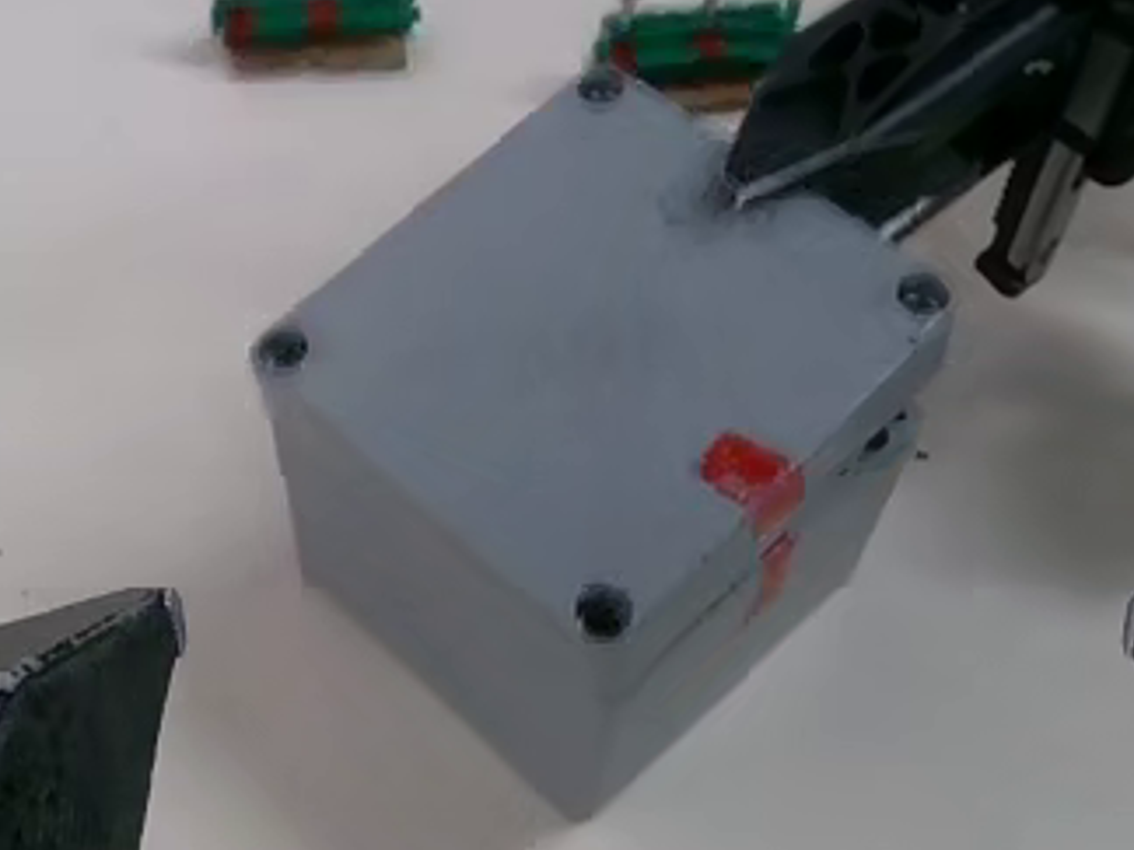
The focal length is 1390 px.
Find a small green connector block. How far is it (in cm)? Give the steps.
Pixel: (327, 15)
Edge pixels: (215, 6), (418, 6)
Apparent span = 418 − 215 = 203 px
True span ≈ 4.7 cm
Distance = focal length × true span / apparent span = 1390 × 4.7 / 203 = 32.2 cm
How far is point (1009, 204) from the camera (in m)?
0.253
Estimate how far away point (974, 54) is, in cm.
20.8
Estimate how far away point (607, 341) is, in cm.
19.8
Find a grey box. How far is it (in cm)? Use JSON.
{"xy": [589, 418], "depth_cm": 19.2}
